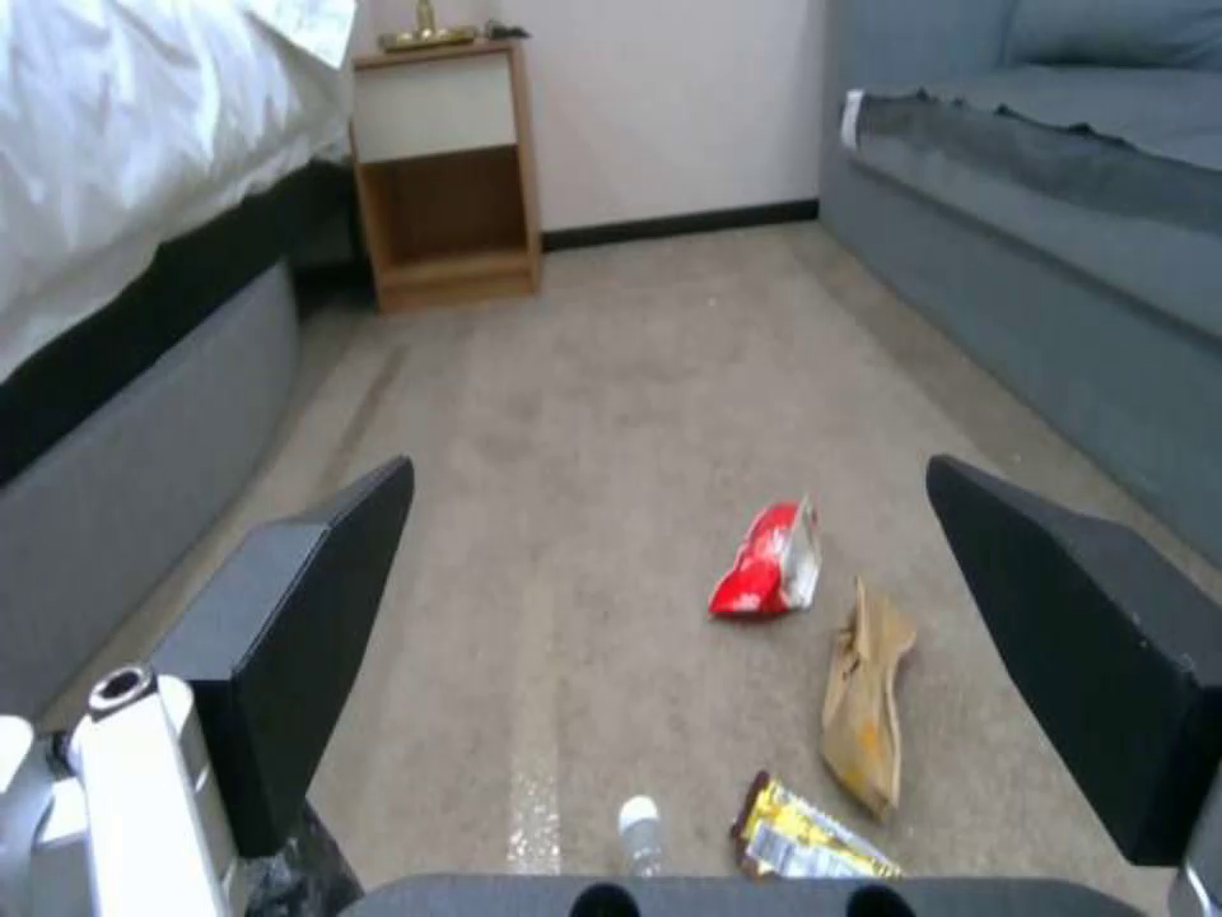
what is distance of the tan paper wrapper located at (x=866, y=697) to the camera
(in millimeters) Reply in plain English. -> The camera is separated from the tan paper wrapper located at (x=866, y=697) by 528 millimeters.
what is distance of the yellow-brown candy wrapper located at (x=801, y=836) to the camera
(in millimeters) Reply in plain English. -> The camera is separated from the yellow-brown candy wrapper located at (x=801, y=836) by 487 millimeters.
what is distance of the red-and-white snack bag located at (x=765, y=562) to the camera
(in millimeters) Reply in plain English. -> The camera is separated from the red-and-white snack bag located at (x=765, y=562) by 680 millimeters.
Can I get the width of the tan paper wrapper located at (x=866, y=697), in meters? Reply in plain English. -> From the image, the width of the tan paper wrapper located at (x=866, y=697) is estimated at 0.065 meters.
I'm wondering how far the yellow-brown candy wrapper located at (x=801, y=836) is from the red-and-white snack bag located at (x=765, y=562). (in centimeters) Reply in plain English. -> The vector from the red-and-white snack bag located at (x=765, y=562) to the yellow-brown candy wrapper located at (x=801, y=836) has a length of 23.8 centimeters.
